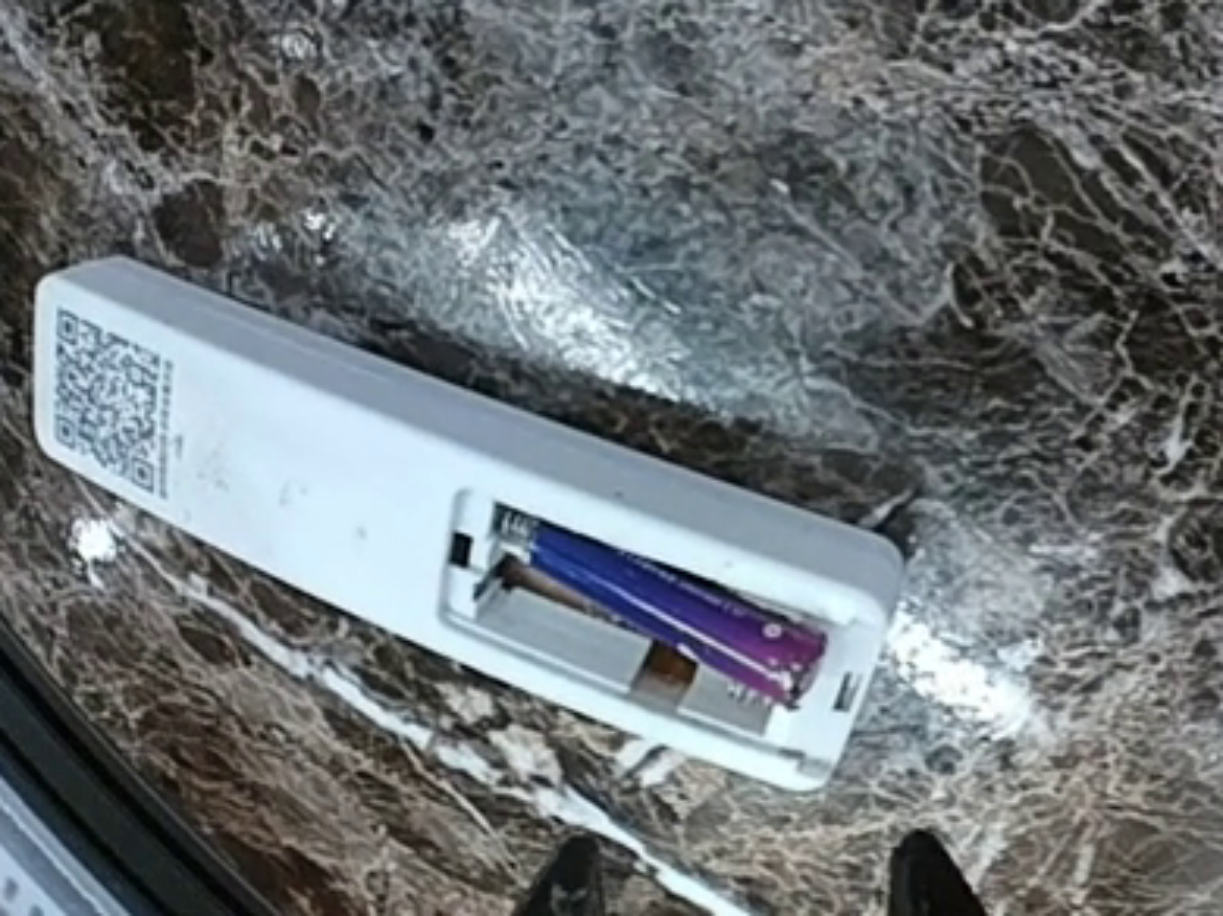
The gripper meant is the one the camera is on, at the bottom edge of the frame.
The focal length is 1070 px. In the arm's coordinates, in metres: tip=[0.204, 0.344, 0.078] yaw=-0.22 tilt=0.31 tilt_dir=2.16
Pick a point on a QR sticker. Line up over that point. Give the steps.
QR sticker: pixel (114, 387)
Where the gripper would land: (816, 678)
Error right in the image ≈ -0.115 m
Error up in the image ≈ 0.029 m
Image right, in the arm's axes = (cos(yaw), sin(yaw)) = (cos(-0.22), sin(-0.22)) = (0.976, -0.218)
Image up, in the arm's axes = (-sin(yaw), cos(yaw)) = (0.218, 0.976)
Move = error right × image right + error up × image up = -0.115 × (0.976, -0.218) + 0.029 × (0.218, 0.976) = (-0.106, 0.053) m
New position = tip + move = (0.204, 0.344) + (-0.106, 0.053) = (0.098, 0.397) m
Length of the move = √((-0.106)² + 0.053²) = 0.119 m
Lined up before moving (within 0.02 m)? 0.119 ≥ 0.02, so no
